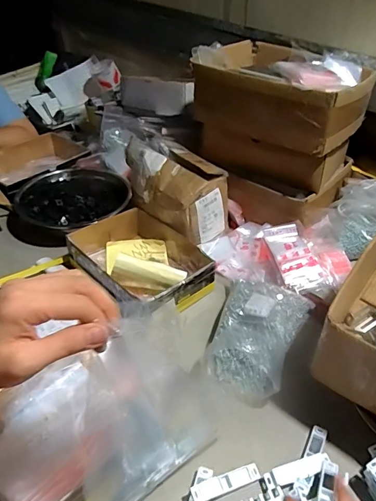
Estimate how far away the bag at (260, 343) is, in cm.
68.3
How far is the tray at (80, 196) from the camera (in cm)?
91.9
